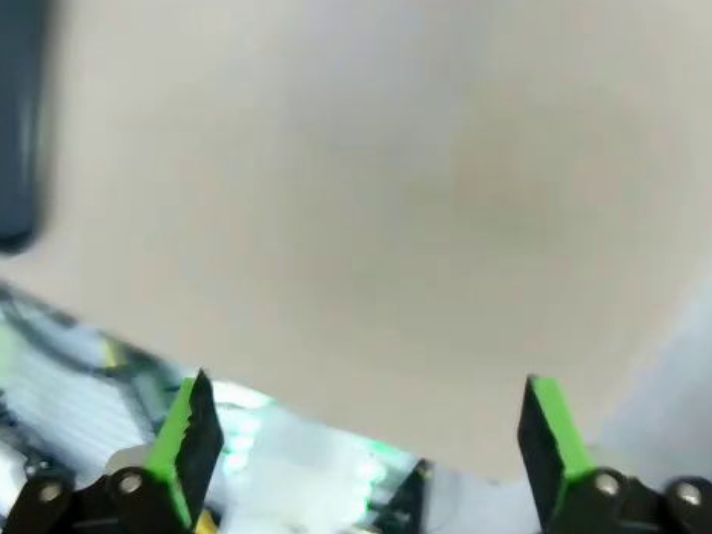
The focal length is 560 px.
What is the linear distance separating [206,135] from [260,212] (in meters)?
0.06

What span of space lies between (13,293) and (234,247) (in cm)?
45.2

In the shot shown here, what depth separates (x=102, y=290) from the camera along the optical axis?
1.281 feet

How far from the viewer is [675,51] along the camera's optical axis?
0.24m

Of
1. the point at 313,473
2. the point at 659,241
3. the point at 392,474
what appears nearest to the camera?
the point at 659,241

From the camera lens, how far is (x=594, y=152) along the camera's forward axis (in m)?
0.28

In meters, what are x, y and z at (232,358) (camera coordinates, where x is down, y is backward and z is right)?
(0.068, -0.399, -0.091)

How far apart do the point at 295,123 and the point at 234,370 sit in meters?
0.20

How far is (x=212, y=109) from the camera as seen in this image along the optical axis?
0.30m

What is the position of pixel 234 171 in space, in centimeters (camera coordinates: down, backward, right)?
(-5.7, -32.2, -7.3)

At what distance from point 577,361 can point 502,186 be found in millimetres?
136

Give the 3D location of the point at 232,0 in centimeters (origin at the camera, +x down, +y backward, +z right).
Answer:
(-14.2, -26.9, -6.6)

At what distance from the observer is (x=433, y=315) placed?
1.145 ft

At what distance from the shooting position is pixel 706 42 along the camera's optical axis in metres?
0.24

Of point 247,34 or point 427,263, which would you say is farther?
point 427,263

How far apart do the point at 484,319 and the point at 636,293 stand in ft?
0.32

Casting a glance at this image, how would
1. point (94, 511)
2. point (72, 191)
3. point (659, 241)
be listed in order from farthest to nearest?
point (72, 191) > point (659, 241) > point (94, 511)

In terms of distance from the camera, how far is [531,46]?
0.26 metres

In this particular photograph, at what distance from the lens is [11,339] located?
66.9cm

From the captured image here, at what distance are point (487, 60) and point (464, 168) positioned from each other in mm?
61

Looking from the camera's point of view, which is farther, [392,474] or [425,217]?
[392,474]

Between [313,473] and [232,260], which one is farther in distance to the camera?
[313,473]

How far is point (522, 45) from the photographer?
0.26 meters
